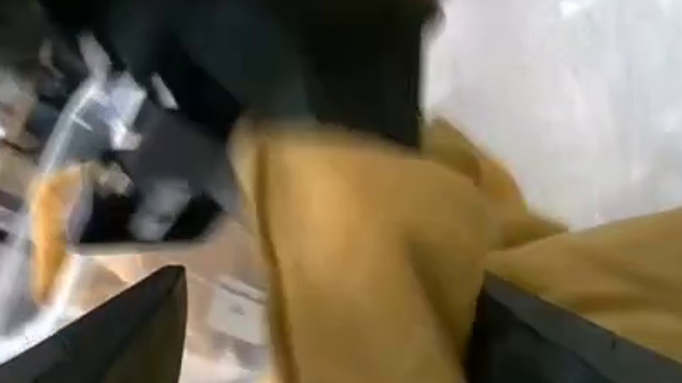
How much left-right adjustment before the fingers are lined up with the yellow towel at (x=372, y=278) in centimetres? Right by 0.6 cm.
Up-down offset from the TCP line to the yellow towel at (x=372, y=278), per the wrist camera in centimetres? Up by 1.2 cm.
